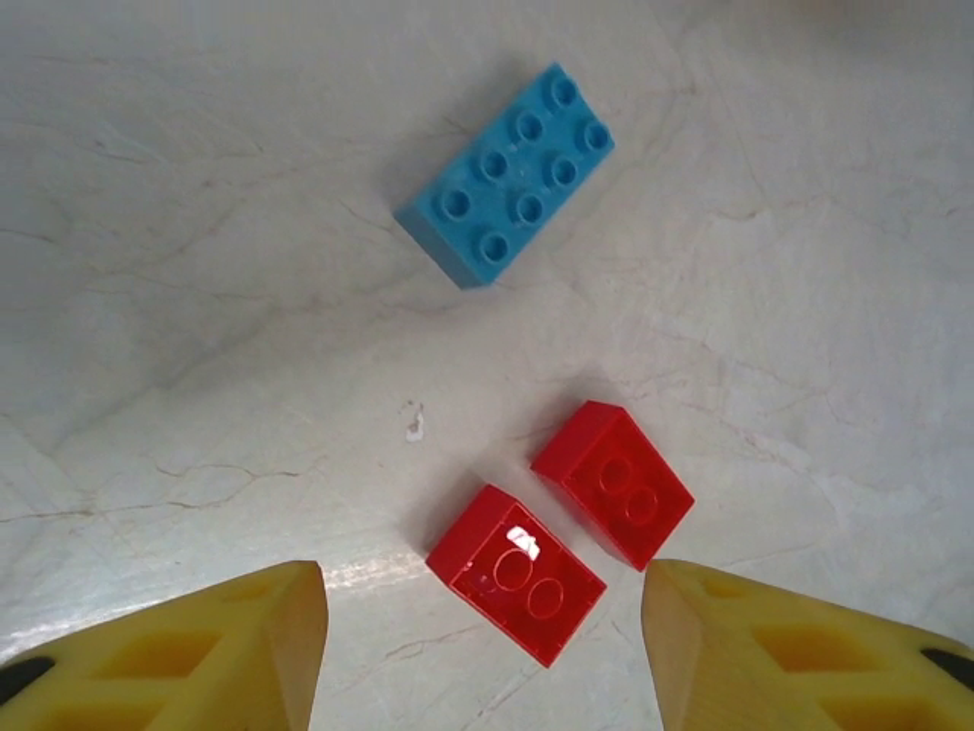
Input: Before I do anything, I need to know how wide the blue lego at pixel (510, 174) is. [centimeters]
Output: About 3.0 centimeters.
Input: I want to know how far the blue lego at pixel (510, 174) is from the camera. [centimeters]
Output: I'd estimate 17.0 centimeters.
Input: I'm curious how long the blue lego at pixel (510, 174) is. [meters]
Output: It comes to about 0.066 meters.
